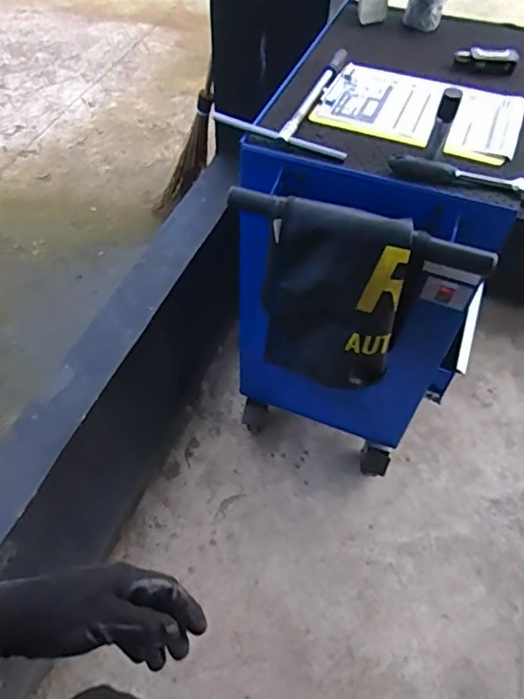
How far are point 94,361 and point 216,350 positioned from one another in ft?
1.63

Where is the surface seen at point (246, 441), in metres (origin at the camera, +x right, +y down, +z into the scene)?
(-0.046, 0.265, 1.554)

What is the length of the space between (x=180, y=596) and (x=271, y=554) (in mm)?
985

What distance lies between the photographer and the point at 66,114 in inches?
90.00

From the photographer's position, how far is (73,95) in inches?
96.47

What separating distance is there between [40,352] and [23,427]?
2.050 ft

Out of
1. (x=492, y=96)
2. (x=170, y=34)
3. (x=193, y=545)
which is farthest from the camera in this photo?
(x=170, y=34)

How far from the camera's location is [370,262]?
0.83m

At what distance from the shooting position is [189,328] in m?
1.56

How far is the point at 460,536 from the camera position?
1.43 m

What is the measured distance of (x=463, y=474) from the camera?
1.53m

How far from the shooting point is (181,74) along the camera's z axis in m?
2.59

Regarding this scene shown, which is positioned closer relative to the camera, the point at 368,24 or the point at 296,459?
the point at 368,24

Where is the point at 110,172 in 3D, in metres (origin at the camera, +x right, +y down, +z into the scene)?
(-0.621, -0.727, 2.156)

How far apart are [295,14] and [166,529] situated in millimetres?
1325

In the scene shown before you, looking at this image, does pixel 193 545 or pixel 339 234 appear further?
pixel 193 545

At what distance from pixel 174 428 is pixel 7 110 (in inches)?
69.08

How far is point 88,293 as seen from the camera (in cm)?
186.2

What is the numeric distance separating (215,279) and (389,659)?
103.6cm

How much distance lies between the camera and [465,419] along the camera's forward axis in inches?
63.91

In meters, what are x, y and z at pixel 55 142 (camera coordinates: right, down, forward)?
(-0.887, -0.888, 2.242)

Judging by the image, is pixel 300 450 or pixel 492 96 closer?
pixel 492 96

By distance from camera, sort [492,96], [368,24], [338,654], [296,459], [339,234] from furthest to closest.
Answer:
1. [296,459]
2. [338,654]
3. [368,24]
4. [492,96]
5. [339,234]
